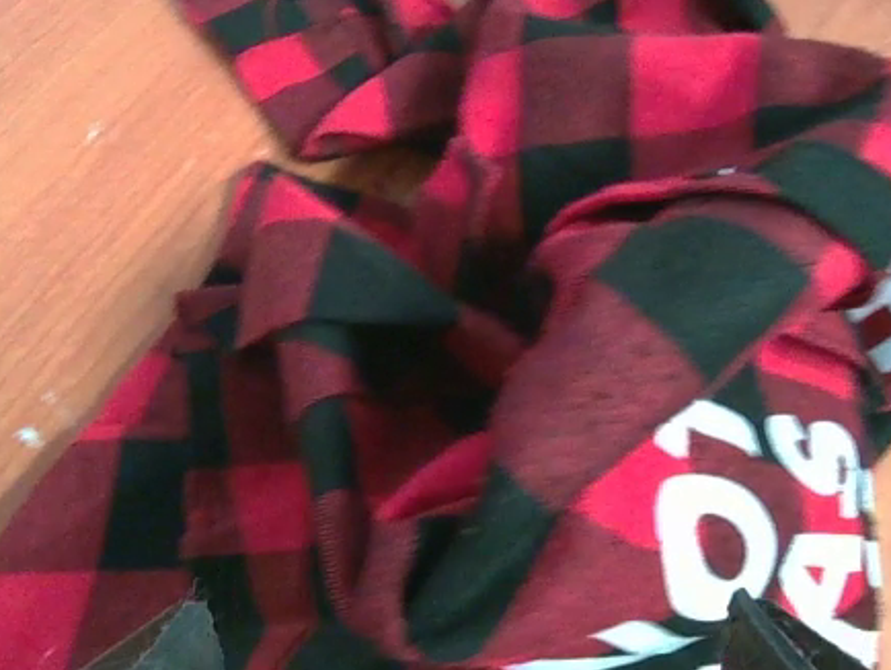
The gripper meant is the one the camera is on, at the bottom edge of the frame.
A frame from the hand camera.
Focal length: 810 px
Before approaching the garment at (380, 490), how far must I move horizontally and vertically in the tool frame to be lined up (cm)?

1.9 cm left; 2.6 cm down

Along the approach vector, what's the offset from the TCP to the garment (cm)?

Around 7.3 cm

